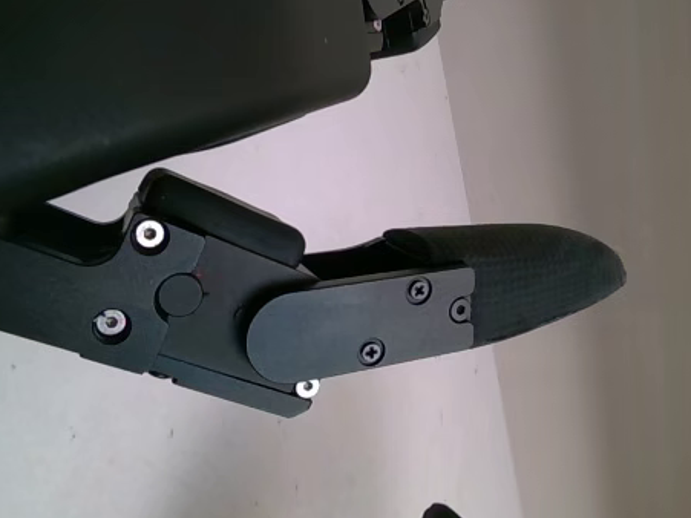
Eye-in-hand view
- camera depth of the point at (271, 442) (inches): 9
- extra camera distance the point at (609, 472) compared to the point at (658, 57) (inches): 5
- distance from the point at (175, 252) to the point at (658, 57) (inches): 14
- farther from camera (the point at (400, 141) vs the point at (354, 437)): point at (400, 141)
- farther of the point at (175, 252) and the point at (417, 154): point at (417, 154)
- spatial distance the point at (400, 141) to the point at (354, 437) (inches): 6
